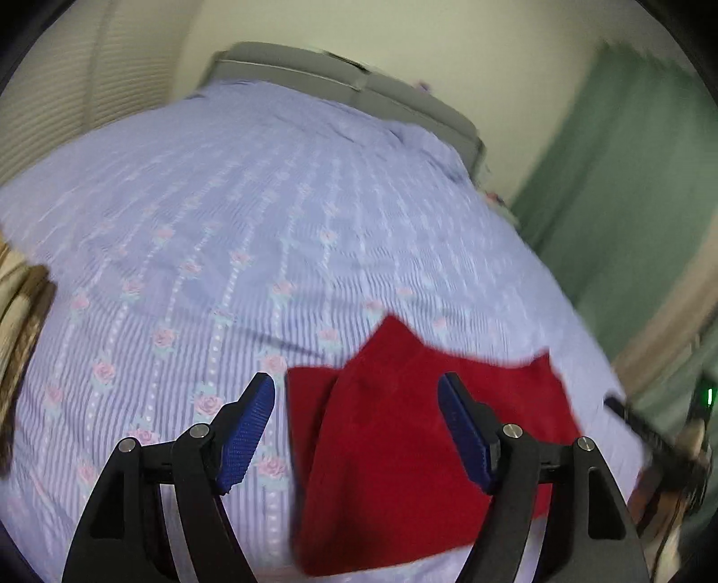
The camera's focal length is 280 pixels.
Of pixel (373, 276) and pixel (317, 396), the one farther from the camera is pixel (373, 276).
In this image, the depth of pixel (578, 243) is roughly 1300 millimetres.
The distance from the camera to pixel (392, 479) comes out to 176 millimetres.
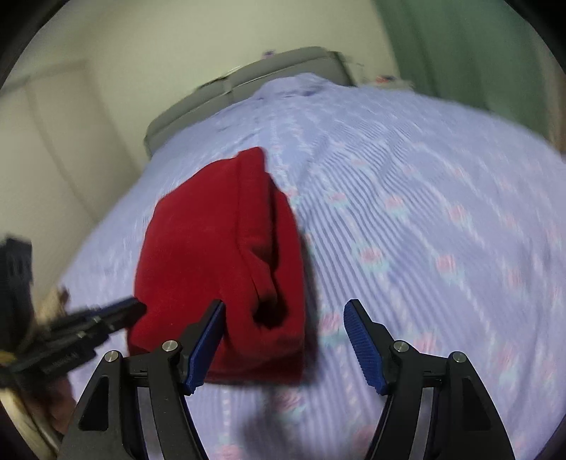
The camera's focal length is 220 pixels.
Of pixel (373, 183) and pixel (334, 352), the one farther from the camera is pixel (373, 183).
In this image, the depth of pixel (388, 210) is roughly 194 millimetres.
The distance from the camera to pixel (123, 164) comes out to 1786 millimetres.
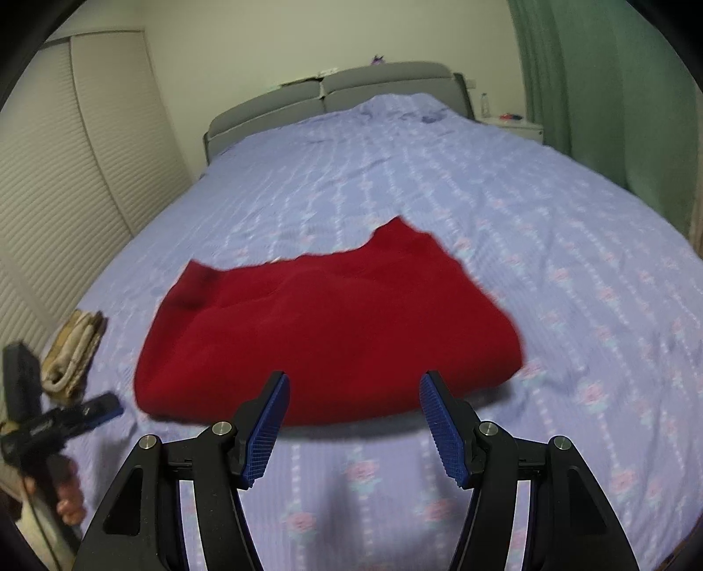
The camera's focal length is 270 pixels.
In this image, the depth of pixel (357, 400) is roughly 180 millimetres.
The distance from the camera to pixel (298, 467) comes out to 180 millimetres.
